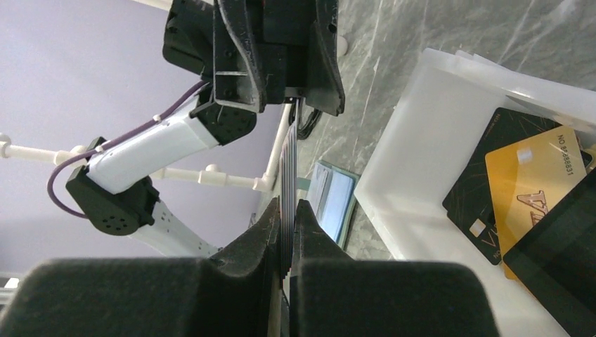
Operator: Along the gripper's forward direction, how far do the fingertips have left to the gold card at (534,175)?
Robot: 3.4 centimetres.
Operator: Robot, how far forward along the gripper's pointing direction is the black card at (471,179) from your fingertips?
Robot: 5.7 centimetres.
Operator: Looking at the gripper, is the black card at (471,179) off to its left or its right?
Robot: Right.
